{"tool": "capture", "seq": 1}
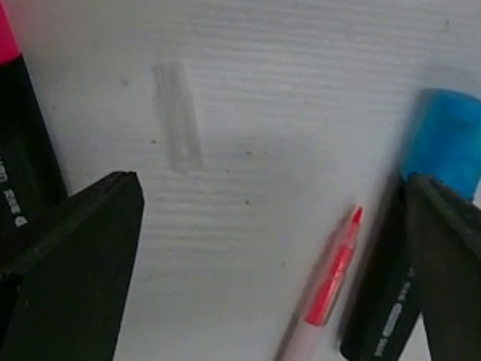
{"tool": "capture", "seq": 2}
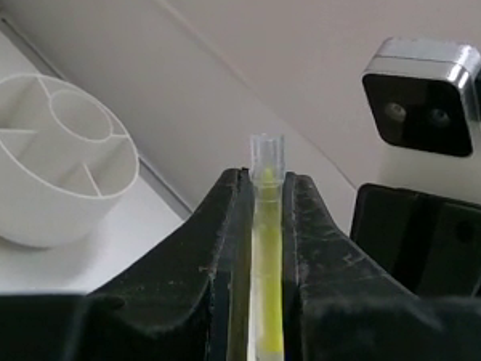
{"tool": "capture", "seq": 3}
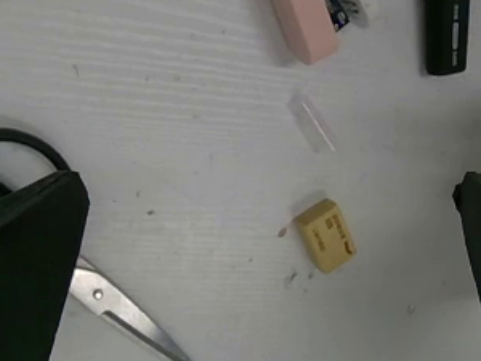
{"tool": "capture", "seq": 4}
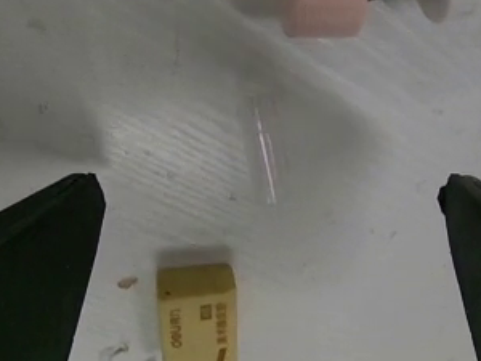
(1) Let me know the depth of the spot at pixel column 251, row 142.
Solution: 16.6cm
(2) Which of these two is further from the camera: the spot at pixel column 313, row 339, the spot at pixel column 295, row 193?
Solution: The spot at pixel column 313, row 339
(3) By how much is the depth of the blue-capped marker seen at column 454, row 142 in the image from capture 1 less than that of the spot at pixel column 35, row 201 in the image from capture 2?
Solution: 34.1cm
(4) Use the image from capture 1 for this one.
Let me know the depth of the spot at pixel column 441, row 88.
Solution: 20.3cm
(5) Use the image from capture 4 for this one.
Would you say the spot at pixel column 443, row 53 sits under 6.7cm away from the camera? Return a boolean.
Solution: False
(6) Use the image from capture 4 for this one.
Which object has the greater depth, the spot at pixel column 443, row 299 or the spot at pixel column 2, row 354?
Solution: The spot at pixel column 443, row 299
